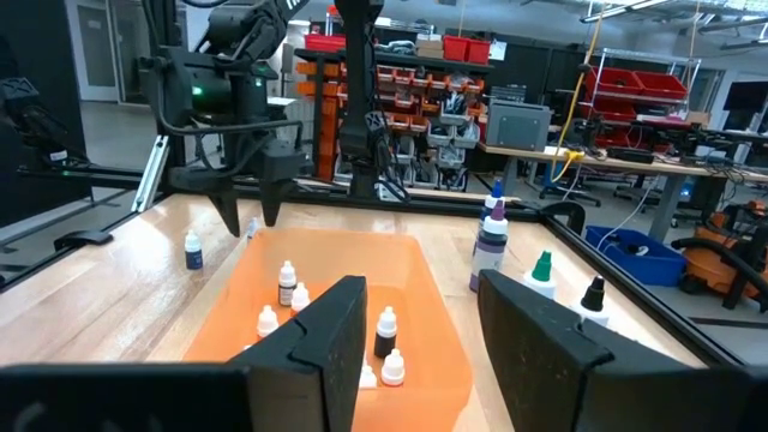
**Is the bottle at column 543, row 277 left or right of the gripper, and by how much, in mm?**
121 millimetres to the right, approximately.

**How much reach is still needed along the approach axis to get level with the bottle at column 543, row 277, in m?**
Looks like 0.192 metres.

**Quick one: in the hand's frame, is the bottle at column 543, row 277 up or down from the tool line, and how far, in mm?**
The gripper should go 107 millimetres down.

